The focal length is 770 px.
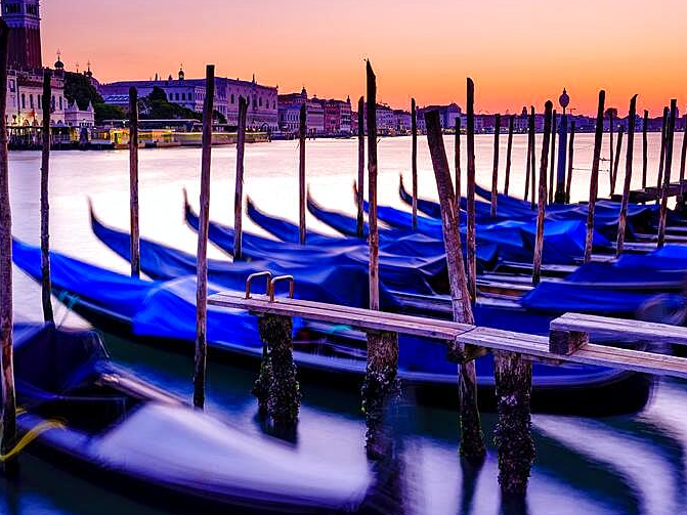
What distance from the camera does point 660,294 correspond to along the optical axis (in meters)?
6.92

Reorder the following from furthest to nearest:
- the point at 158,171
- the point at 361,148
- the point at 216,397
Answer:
the point at 158,171 → the point at 361,148 → the point at 216,397

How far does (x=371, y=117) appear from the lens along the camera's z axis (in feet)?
22.7

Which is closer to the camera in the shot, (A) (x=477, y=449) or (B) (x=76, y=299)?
(A) (x=477, y=449)

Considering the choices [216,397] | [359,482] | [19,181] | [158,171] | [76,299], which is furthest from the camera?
[158,171]

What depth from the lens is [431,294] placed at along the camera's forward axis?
7.66 metres

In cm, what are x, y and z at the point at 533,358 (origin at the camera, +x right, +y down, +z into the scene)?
(97, 52, 402)

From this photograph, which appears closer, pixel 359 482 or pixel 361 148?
pixel 359 482

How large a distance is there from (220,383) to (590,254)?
5571 mm

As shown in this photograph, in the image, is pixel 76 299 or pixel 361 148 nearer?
pixel 76 299

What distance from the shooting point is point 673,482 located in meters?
4.89

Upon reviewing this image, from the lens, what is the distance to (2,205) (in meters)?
4.62

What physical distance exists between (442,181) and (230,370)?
8.54 feet

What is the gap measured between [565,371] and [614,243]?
6.95 metres

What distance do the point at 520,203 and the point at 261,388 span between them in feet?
34.7

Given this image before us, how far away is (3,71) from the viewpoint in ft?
14.9

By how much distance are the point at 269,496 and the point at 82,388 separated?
1.69 metres

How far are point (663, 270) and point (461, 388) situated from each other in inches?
162

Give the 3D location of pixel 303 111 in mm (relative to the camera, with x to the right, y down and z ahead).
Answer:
(-588, -2147, 11141)

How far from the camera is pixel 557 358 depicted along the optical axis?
12.6 ft

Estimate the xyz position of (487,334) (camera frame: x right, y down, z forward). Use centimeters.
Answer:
(77, 41, 422)

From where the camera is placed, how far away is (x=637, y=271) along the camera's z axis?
7.68 metres

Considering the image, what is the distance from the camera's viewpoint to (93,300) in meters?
7.14
